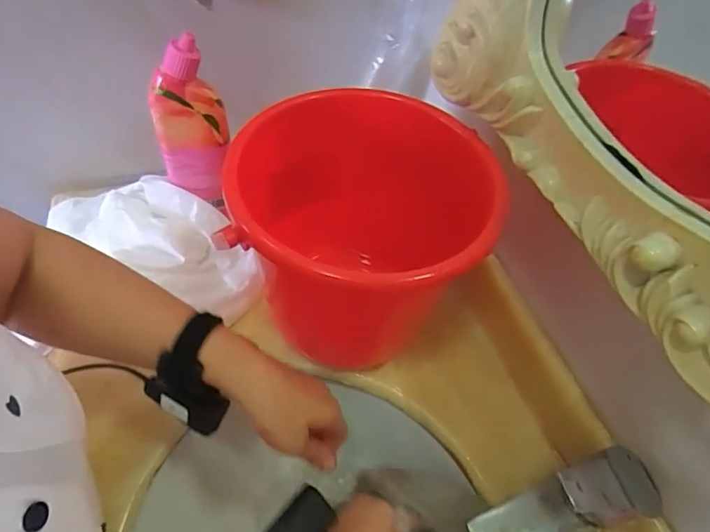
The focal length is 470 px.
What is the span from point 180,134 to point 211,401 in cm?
28.1

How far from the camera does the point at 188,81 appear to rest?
45.6cm

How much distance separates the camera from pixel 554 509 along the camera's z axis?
363 millimetres

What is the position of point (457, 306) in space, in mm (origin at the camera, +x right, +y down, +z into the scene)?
(115, 46, 539)

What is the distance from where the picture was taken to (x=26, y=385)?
0.225 meters

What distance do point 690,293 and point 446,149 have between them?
0.230 metres

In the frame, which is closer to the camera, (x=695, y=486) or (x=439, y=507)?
(x=695, y=486)

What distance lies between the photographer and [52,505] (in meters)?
0.216

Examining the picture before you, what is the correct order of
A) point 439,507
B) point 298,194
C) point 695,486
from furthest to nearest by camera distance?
1. point 298,194
2. point 439,507
3. point 695,486

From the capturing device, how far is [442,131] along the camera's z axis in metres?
0.439

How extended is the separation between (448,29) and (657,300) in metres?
0.305

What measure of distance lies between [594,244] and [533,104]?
0.124m

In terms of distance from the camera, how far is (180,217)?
1.763 feet

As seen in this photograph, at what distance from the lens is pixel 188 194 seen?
541 millimetres

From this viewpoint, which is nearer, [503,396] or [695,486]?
[695,486]

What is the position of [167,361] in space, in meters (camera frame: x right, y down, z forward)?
(-0.147, 0.074, 0.365)

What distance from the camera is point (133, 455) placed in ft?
1.410

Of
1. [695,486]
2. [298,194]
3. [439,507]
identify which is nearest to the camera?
[695,486]

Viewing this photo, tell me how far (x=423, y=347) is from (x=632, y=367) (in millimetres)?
197

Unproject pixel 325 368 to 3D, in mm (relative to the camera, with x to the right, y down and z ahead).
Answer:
(-31, 107, 497)

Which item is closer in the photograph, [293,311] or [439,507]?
[439,507]

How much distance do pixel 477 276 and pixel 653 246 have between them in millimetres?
238

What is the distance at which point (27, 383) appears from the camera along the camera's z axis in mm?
225
